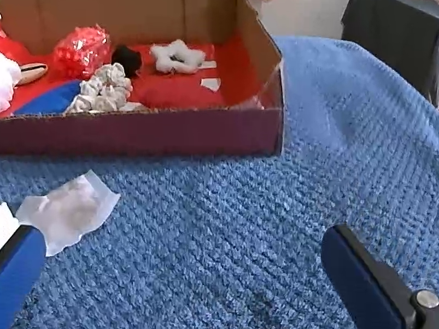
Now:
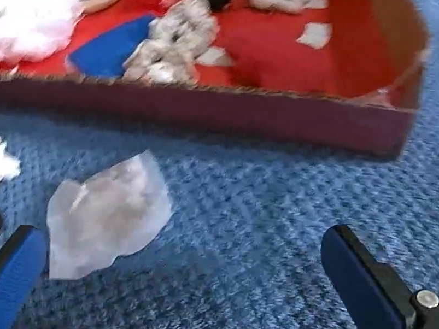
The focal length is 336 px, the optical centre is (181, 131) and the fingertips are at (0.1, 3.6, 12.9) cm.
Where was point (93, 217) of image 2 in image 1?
[57, 216]
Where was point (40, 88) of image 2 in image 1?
[0, 129]
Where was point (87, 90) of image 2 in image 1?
[41, 126]
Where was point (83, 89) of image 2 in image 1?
[39, 126]
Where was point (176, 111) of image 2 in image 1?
[110, 138]
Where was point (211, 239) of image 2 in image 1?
[150, 218]
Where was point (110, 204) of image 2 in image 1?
[69, 206]
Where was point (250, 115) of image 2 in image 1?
[164, 138]
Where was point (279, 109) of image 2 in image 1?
[186, 124]
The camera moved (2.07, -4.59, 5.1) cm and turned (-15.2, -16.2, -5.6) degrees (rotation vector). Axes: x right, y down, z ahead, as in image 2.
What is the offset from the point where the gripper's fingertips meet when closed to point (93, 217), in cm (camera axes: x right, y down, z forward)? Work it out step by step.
Same point in image 1: (57, 216)
Lens distortion: significant, but it mostly cancels in the depth
Corrected for the turn = (57, 216) rotated by (15.2, 16.2, 5.6) degrees = (157, 115)
Disparity in y = 115 - 217 = -102 px
Pixels from centre = 115 - 131 = -16 px
Depth = (focal length × move down - pixels from centre × move ahead) / disparity = (336 × (-4.59) - (-16) × 5.1) / (-102) = (-1542.24 - (-81.6)) / (-102) = -1460.64 / (-102) = 14.3 cm
Right of the camera ≈ -3.9 cm
Down from the camera ≈ 3.8 cm
Offset = (right, down, depth) - fingertips = (-3.9, 3.8, 14.3) - (0.1, 3.6, 12.9) = (-4.0, 0.2, 1.4) cm
Between the fingers? maybe
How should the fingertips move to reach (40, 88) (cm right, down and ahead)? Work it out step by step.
Same point in image 1: (0, 129)
Lens distortion: too large to triangulate
Depth ≈ 18.3 cm
Right of the camera ≈ -8.3 cm
Down from the camera ≈ -2.5 cm
Offset = (right, down, depth) - fingertips = (-8.3, -2.5, 18.3) - (0.1, 3.6, 12.9) = (-8.4, -6.1, 5.4) cm
Between the fingers? no
